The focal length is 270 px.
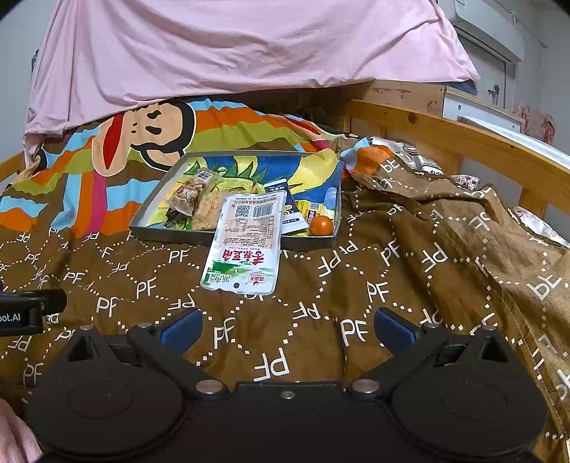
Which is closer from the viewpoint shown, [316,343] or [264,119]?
[316,343]

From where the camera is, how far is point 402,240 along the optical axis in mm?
310

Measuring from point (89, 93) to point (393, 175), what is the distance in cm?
94.7

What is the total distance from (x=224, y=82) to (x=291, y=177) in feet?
1.249

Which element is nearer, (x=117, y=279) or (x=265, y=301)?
(x=265, y=301)

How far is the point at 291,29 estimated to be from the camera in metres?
0.546

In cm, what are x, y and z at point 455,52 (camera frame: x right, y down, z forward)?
(49.9, -57.5, 51.4)

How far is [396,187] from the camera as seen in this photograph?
1.285 ft

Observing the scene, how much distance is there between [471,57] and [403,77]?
3.811ft

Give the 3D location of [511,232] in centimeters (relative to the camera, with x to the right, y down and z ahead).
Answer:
(25.7, -1.6, 22.5)

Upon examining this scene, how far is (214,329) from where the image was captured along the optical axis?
0.849 feet

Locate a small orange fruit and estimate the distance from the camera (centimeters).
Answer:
(321, 225), 35.4 centimeters

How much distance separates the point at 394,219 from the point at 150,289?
33.5 centimetres

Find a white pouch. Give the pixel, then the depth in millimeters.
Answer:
(246, 242), 349 millimeters

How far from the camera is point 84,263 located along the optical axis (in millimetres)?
345

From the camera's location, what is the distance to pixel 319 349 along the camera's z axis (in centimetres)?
22.6

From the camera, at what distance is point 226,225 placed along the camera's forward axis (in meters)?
0.371

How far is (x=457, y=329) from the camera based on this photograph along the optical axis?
20.7 cm

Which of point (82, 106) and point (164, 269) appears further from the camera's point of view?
point (82, 106)
